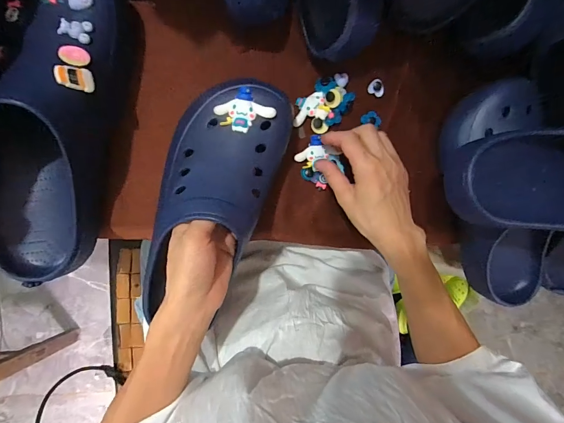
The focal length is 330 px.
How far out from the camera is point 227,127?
12.63 inches

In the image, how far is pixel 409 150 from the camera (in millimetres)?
433

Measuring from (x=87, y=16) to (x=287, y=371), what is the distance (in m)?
0.381

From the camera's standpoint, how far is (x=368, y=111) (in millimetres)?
411

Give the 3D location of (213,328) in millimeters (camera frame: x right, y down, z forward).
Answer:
(-86, 148, 412)

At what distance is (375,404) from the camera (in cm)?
26.2

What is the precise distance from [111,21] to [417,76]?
34.5cm

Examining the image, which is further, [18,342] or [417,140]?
[18,342]

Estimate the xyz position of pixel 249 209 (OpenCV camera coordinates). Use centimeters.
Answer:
(-3.1, -0.2, 31.0)

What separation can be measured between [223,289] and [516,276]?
372 millimetres

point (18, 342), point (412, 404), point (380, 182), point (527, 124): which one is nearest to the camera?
point (412, 404)

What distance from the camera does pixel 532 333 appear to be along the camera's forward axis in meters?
1.232

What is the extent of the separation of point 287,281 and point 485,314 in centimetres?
107.3

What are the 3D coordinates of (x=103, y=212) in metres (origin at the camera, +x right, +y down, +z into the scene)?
(-0.195, 0.001, 0.355)

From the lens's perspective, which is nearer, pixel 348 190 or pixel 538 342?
pixel 348 190

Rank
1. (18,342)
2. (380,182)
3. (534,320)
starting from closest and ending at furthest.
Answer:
1. (380,182)
2. (18,342)
3. (534,320)

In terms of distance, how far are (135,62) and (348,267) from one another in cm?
38.6

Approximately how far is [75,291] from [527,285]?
1.129 m

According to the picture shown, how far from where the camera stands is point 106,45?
31.1 cm

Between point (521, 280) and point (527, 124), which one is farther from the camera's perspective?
point (521, 280)

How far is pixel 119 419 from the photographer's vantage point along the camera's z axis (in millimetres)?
294

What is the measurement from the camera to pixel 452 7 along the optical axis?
356 mm

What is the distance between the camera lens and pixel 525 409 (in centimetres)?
30.2
